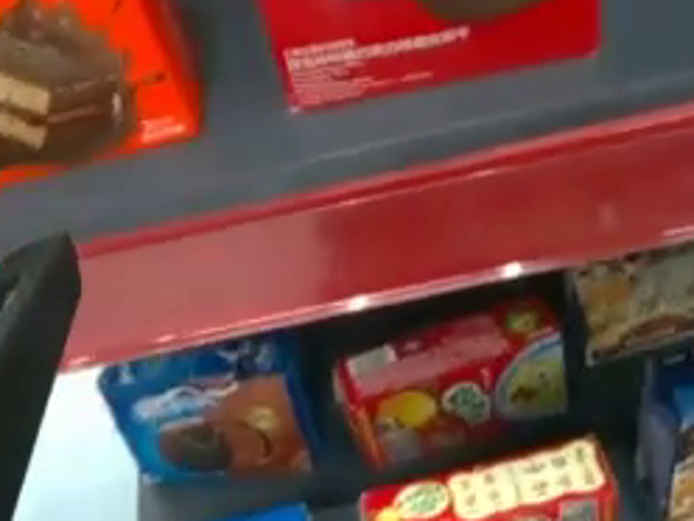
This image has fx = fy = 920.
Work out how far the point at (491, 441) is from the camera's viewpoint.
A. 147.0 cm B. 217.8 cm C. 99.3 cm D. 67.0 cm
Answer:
D.
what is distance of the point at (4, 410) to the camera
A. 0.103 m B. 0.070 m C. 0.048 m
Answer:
A.
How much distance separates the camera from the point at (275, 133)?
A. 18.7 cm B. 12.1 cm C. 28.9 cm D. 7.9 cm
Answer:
C.
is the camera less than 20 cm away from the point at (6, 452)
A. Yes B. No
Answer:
A.
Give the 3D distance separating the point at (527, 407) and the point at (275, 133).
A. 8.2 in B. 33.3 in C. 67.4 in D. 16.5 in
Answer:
D.
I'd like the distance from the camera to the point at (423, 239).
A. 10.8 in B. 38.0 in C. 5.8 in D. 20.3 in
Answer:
A.
